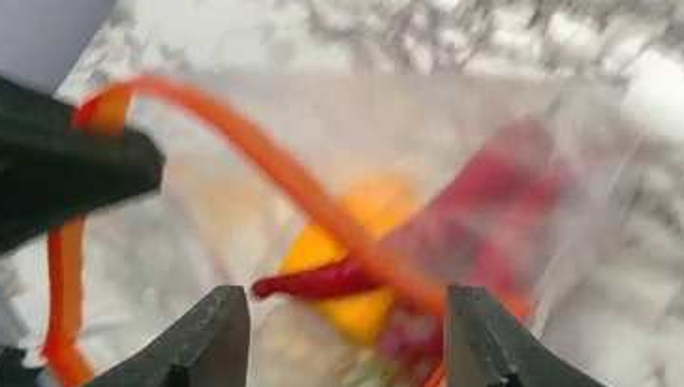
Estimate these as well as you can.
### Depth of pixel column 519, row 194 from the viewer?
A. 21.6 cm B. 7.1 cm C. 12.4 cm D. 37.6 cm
D

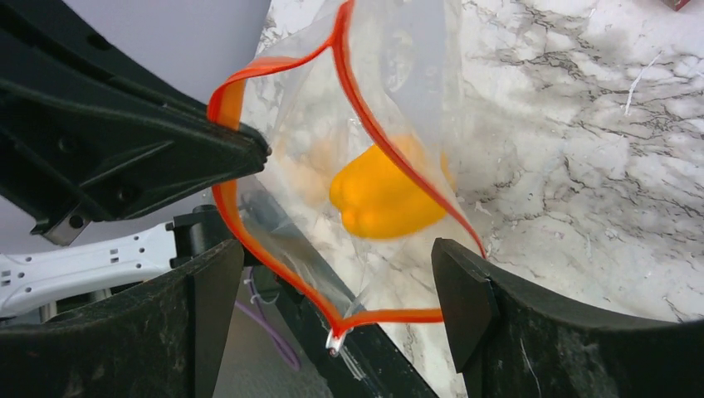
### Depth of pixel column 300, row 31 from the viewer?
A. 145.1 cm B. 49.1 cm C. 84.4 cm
B

